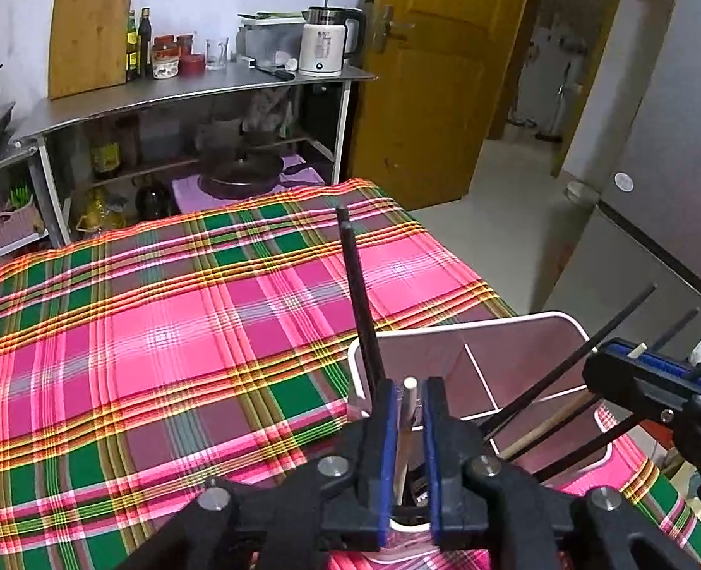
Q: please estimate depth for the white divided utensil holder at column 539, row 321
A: 0.222 m.
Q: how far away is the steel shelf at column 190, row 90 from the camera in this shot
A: 0.969 m.
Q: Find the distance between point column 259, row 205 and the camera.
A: 0.545 m.
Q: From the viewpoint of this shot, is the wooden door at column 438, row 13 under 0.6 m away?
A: No.
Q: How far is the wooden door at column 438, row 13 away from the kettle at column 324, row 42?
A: 0.557 m.
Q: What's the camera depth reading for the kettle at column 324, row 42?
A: 1.044 m.
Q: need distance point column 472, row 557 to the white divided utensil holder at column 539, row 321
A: 0.179 m.
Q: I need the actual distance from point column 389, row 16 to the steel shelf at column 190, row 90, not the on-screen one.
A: 0.745 m.
